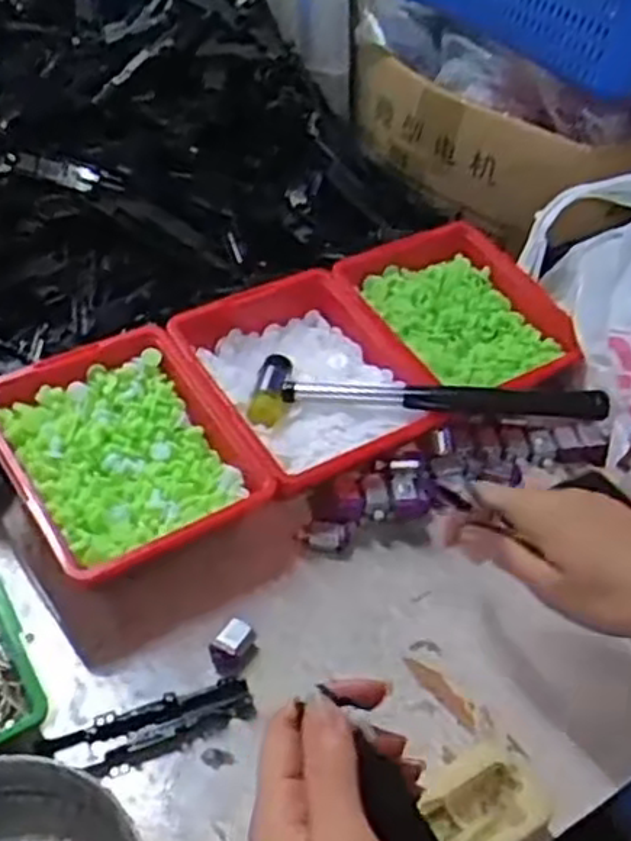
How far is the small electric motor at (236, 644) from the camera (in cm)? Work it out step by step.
Opposite edges: (253, 628), (216, 672)
True span ≈ 3.4 cm
Span in pixels = √((253 - 216)² + (672 - 628)²) = 57 px
Focal length ≈ 900 px
Depth = focal length · true span / span in pixels = 900 · 3.4 / 57 = 53.7 cm
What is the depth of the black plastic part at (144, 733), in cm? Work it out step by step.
Opposite edges: (34, 754), (248, 685)
True span ≈ 12.4 cm
Span in pixels = √((248 - 34)² + (754 - 685)²) = 225 px
Depth = focal length · true span / span in pixels = 900 · 12.4 / 225 = 49.6 cm
